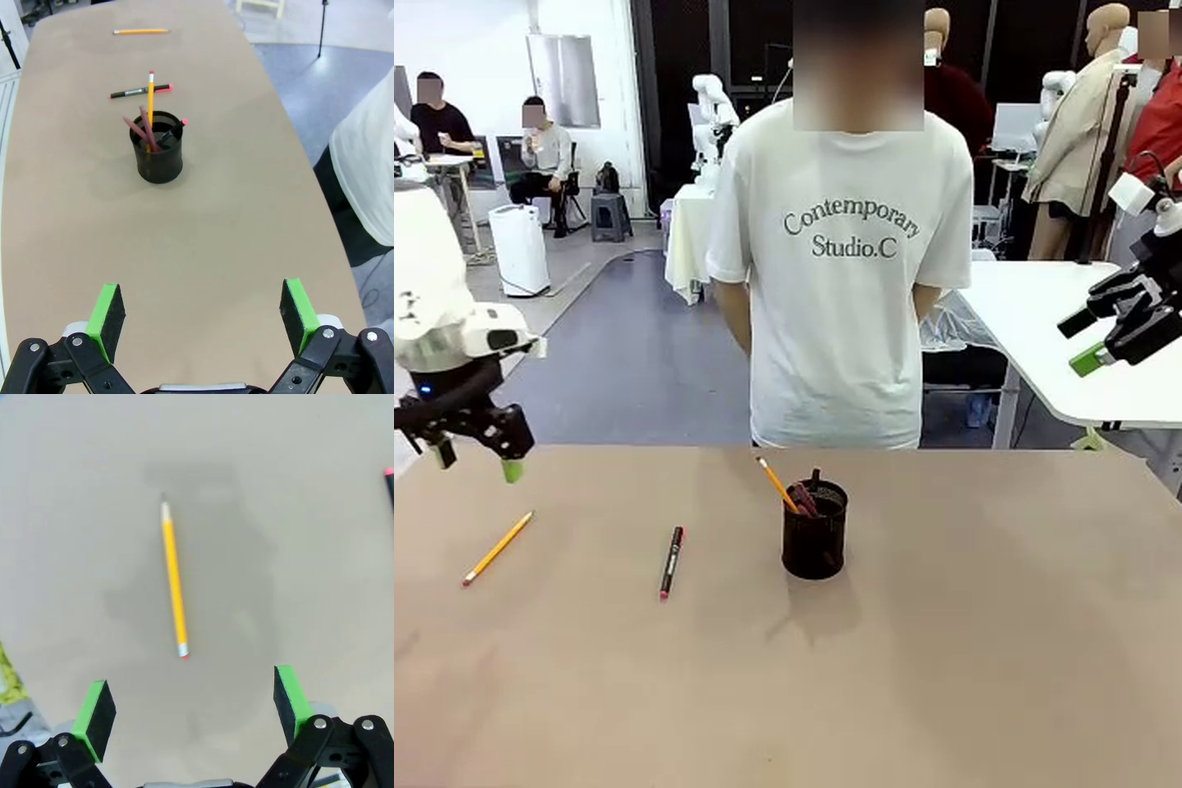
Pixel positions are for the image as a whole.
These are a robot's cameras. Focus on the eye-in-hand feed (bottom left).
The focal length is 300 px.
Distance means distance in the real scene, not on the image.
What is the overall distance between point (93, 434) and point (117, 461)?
39mm

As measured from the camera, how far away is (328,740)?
89 mm

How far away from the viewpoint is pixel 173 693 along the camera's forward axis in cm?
31.1

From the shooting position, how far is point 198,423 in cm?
24.4

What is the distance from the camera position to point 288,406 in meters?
0.235

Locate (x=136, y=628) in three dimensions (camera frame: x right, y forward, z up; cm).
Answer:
(-6.1, 29.4, -3.7)

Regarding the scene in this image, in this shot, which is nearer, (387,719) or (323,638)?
(323,638)

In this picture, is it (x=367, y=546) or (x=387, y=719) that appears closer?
(x=367, y=546)

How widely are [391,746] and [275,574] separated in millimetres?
212

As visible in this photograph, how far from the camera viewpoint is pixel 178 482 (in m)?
0.259

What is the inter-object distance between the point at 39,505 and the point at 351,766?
0.321 metres

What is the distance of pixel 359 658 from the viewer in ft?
0.966

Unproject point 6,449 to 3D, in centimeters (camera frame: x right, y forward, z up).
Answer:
(-20.5, 25.2, 15.6)

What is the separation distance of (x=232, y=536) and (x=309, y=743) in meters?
0.209

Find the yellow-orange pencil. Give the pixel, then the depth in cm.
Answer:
(173, 584), 27.5 cm

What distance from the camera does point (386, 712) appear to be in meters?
0.313

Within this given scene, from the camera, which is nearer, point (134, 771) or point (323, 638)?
point (323, 638)

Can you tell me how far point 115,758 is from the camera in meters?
0.342
